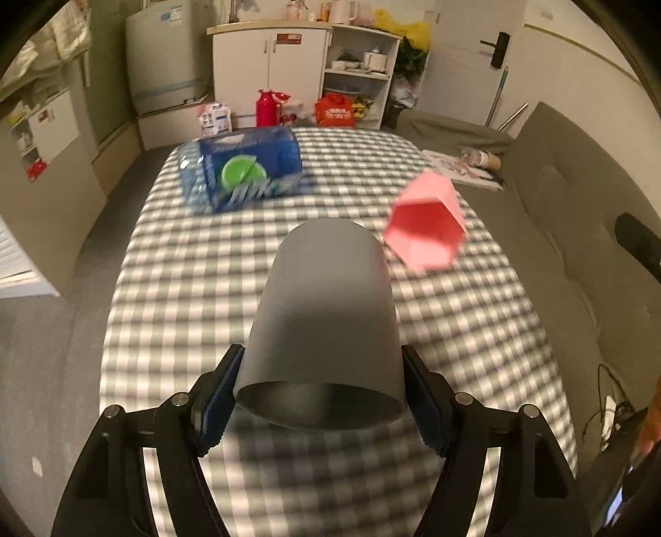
Prompt: Report the depth value at the point at (321,121). Use inches.
Response: 53.8

Prompt: Please tell me the depth of the checkered tablecloth seen at (475,331) as seen from the camera. Use inches.
Response: 7.0

Prompt: Say how far the checkered tablecloth seen at (475,331) is from the point at (422,372). Use inches.
Response: 5.1

